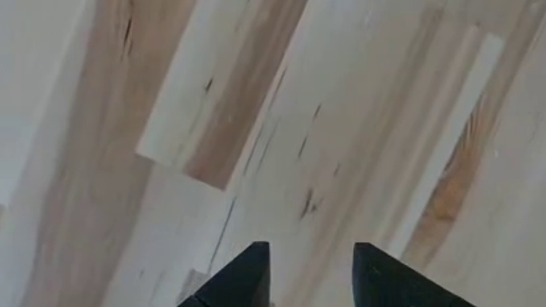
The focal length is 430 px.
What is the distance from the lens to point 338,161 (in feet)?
0.643

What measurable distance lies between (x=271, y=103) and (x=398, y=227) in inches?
3.26

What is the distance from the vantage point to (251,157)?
0.642 ft

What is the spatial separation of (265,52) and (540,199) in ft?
0.476

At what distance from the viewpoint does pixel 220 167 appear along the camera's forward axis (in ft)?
0.642

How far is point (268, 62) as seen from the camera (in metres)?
0.194

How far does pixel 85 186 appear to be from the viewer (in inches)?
7.70

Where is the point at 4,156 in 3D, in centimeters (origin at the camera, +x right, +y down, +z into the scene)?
(-12.2, 0.1, 19.5)

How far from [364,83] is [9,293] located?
0.193 meters

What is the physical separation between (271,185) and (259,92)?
4.2 cm

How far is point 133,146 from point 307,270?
0.324ft

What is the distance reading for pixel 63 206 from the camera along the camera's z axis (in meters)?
0.196

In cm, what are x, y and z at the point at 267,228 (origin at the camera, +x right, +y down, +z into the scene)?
(-0.3, 3.5, 19.7)

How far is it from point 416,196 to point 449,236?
25 mm

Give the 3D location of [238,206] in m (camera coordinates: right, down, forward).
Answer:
(-0.016, 0.025, 0.196)

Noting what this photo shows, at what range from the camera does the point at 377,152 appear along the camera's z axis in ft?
0.642

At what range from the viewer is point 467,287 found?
0.199 metres

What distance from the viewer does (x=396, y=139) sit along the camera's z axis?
0.196m
